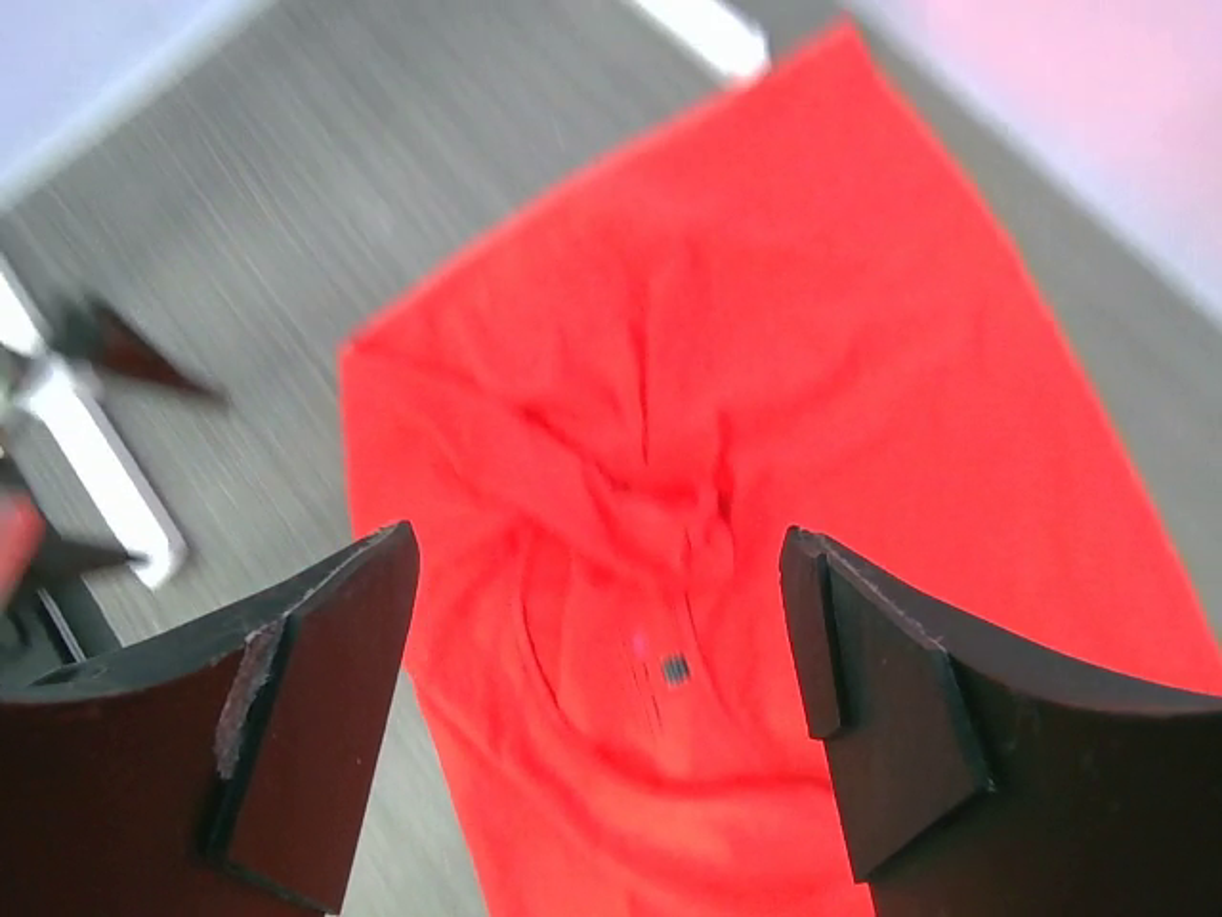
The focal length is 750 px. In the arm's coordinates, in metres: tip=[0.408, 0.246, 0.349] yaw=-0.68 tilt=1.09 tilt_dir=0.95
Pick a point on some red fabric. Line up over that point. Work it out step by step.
Red fabric: at (766, 323)
Spot straight below the gripper: (664, 598)
Gap right in the image ≈ 0.069 m
Gap up in the image ≈ 0.180 m
Image right, in the arm's axes = (cos(yaw), sin(yaw)) = (cos(-0.68), sin(-0.68)) = (0.778, -0.629)
Image up, in the arm's axes = (-sin(yaw), cos(yaw)) = (0.629, 0.778)
Move = gap right × image right + gap up × image up = 0.069 × (0.778, -0.629) + 0.180 × (0.629, 0.778) = (0.167, 0.097) m
Goal = tip + move = (0.408, 0.246) + (0.167, 0.097) = (0.575, 0.343) m
Length of the move = √(0.167² + 0.097²) = 0.193 m
Lined up before the move (within 0.02 m)? 0.193 ≥ 0.02, so no
